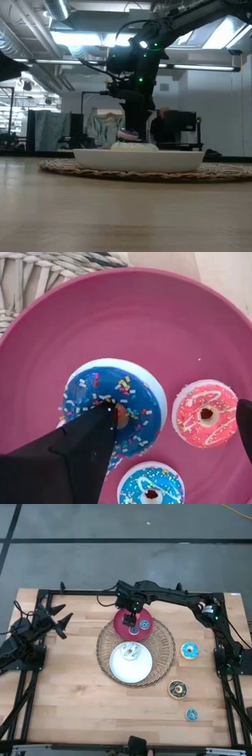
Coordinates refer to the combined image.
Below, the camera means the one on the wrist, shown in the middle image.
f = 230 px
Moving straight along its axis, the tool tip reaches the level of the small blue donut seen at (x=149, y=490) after 2.6 cm.
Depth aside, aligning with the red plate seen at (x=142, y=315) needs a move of 2.1 cm to the left and 4.1 cm up.
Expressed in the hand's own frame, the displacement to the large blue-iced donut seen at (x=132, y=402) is 2.1 cm to the left, 1.1 cm up and 0.8 cm back.
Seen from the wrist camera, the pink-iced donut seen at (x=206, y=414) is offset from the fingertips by 2.4 cm to the right.
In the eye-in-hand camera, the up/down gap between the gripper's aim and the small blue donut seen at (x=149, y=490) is 7.5 cm down.
